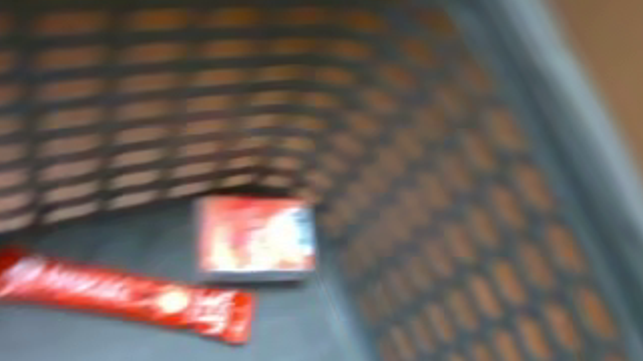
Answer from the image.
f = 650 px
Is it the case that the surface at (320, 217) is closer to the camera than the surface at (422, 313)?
Nope

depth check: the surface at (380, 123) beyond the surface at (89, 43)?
Yep

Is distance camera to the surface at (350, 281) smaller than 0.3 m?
Nope

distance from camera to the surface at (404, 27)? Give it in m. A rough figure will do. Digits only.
0.34

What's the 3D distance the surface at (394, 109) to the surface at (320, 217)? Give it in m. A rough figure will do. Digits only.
0.13

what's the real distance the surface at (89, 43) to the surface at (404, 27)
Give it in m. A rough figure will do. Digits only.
0.15

